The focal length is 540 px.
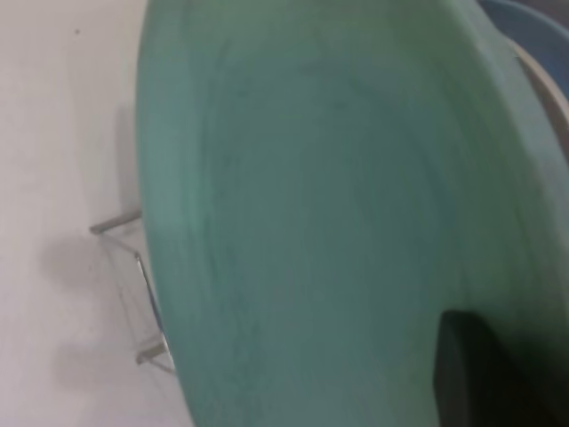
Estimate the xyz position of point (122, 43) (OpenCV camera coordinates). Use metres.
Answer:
(-0.101, -0.112, 0.350)

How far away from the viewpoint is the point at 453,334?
0.113 metres

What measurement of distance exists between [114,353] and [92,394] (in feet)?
0.087

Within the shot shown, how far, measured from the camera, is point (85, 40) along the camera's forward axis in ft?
1.119

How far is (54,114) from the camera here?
33.1cm

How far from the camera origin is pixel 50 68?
332mm

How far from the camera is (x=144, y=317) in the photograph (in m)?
0.348

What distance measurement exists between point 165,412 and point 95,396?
0.150ft

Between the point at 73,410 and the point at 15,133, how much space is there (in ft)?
0.553

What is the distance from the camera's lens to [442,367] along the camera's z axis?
12.2 centimetres

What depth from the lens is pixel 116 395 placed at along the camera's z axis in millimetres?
339

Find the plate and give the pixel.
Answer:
(338,214)

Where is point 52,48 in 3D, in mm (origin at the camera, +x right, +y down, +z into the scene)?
(-138, -103, 333)

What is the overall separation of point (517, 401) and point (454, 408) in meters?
0.021

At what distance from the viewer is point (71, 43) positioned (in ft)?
1.107
